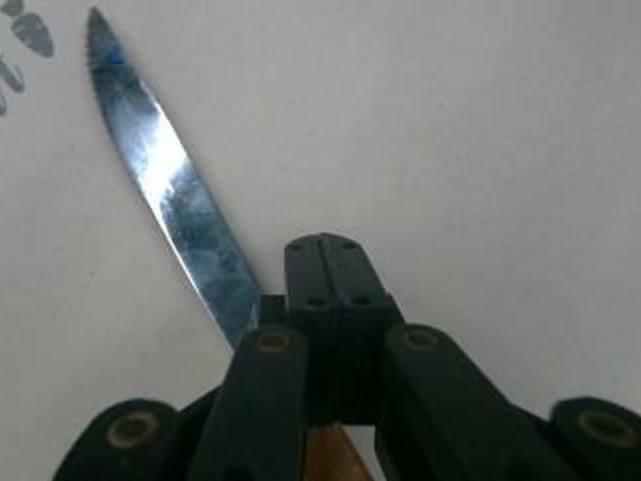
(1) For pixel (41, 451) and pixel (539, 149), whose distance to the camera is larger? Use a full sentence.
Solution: Comparing how far pixel (41, 451) and pixel (539, 149) are from the camera, the farther is pixel (539, 149).
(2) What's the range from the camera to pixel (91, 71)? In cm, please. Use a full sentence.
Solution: Pixel (91, 71) has a depth from the camera of 11.4 cm.
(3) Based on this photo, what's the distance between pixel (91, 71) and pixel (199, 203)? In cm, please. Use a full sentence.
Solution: Pixel (199, 203) lies at a distance from pixel (91, 71) of about 4.8 cm.
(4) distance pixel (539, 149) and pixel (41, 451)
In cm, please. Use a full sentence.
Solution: The direct distance between pixel (539, 149) and pixel (41, 451) works out to 15.6 cm.
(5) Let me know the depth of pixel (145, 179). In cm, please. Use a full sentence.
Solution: From the lens, pixel (145, 179) is about 11.2 cm away.
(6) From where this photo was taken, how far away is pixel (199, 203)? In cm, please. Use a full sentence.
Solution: The picture puts pixel (199, 203) at a depth of 11.3 cm.
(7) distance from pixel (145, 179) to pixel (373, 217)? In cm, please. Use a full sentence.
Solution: The vector from pixel (145, 179) to pixel (373, 217) has a length of 6.2 cm.
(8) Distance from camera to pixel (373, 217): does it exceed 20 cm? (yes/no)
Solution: no
